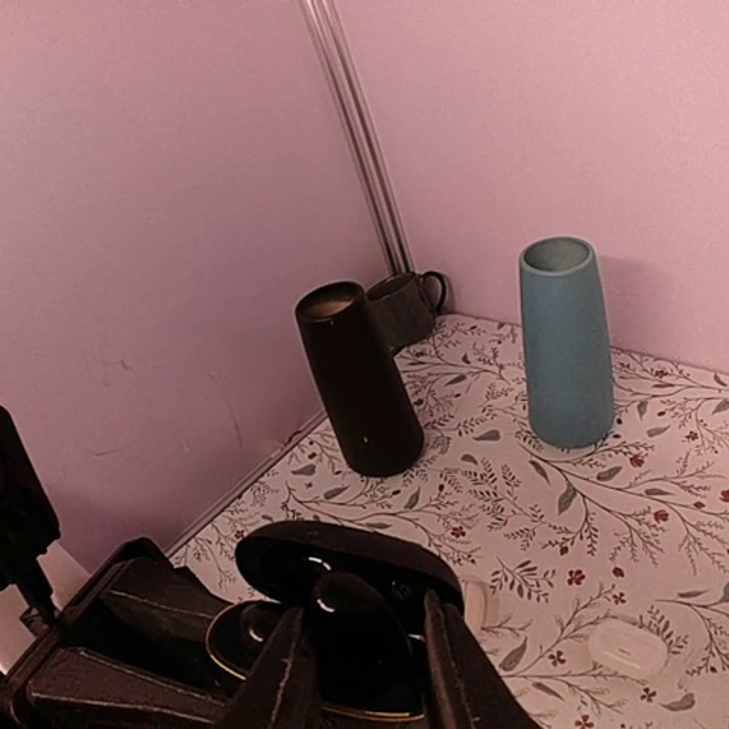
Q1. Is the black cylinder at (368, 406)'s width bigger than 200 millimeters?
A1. no

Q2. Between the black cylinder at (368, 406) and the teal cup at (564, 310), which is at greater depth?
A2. the black cylinder

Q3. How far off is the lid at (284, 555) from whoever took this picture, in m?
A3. roughly 0.11 meters

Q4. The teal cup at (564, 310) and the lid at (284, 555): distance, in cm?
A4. roughly 39 centimeters

